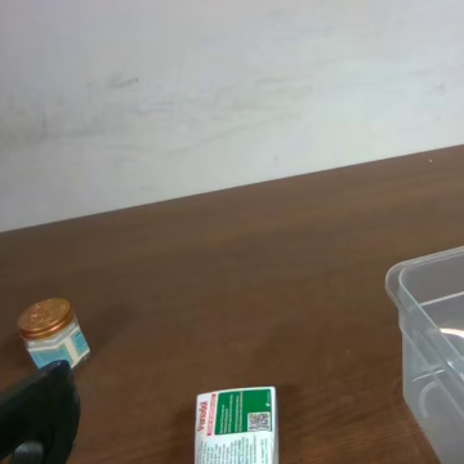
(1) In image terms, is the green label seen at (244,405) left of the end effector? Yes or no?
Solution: Yes
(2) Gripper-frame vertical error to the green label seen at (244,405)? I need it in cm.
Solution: 14 down
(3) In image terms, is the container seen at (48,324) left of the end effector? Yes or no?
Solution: Yes
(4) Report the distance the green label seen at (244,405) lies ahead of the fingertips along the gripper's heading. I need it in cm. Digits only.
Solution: 12
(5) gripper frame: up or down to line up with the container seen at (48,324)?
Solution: down
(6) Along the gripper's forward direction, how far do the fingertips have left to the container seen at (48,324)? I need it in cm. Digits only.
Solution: 18
